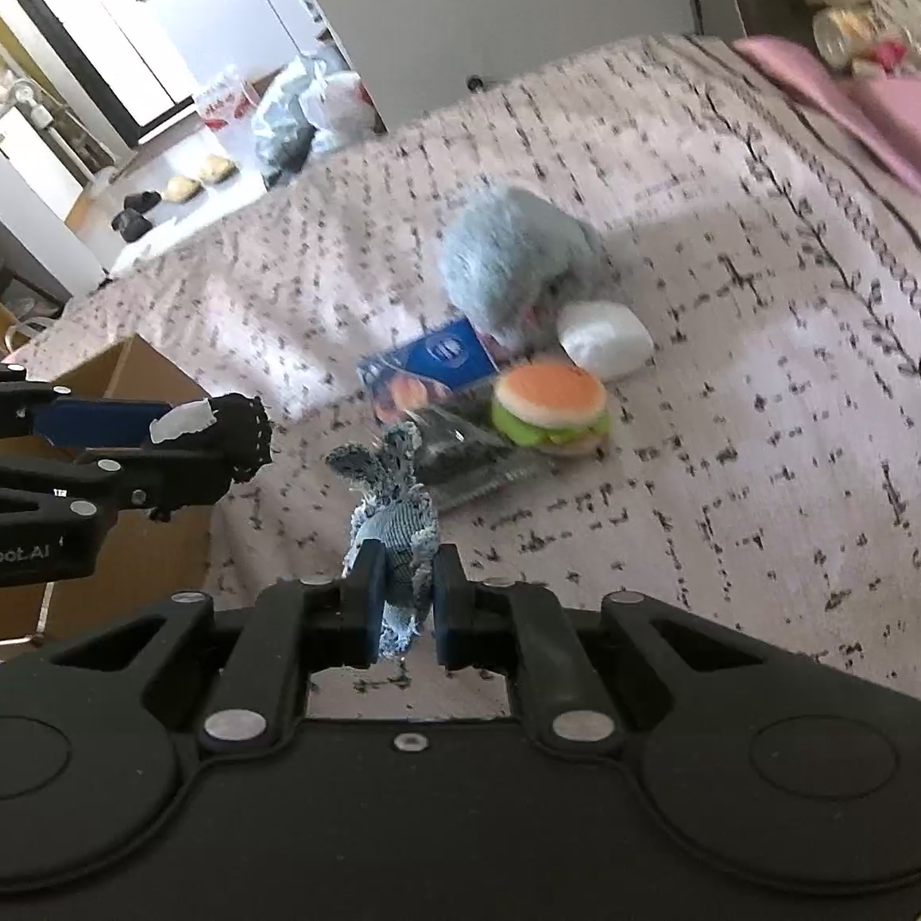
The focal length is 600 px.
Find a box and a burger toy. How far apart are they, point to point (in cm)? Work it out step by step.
Box: at (148, 560), depth ~ 28.9 cm
Burger toy: at (551, 406), depth ~ 26.5 cm
Difference across the image ~ 21.9 cm
Depth difference = 28.9 - 26.5 = 2.4 cm
Straight-line distance = sqrt(difference across the image**2 + depth difference**2) = sqrt(21.9**2 + 2.4**2) = 22.0 cm
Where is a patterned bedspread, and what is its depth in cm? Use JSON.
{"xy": [811, 474], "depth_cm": 21.7}
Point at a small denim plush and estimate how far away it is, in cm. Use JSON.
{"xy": [396, 513], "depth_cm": 14.9}
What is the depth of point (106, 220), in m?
2.346
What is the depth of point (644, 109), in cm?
40.1
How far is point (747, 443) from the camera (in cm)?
24.3
